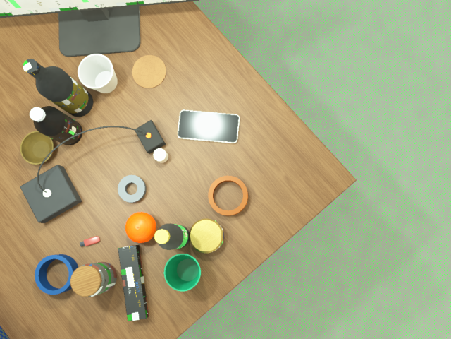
[INFO] the cylinder at (161, 155) camera distance: 131 cm.
[INFO] viewer distance to the surface at (41, 153): 137 cm.
[INFO] camera proximity the surface at (251, 306) vs the bowl at (36, 147): The bowl at (36, 147).
[INFO] distance camera to the can at (206, 235): 128 cm.
[INFO] the surface at (118, 38) depth value: 139 cm.
[INFO] the surface at (51, 181) camera distance: 131 cm.
[INFO] the surface at (123, 12) z distance from camera: 140 cm.
[INFO] camera depth of the surface at (24, 4): 126 cm.
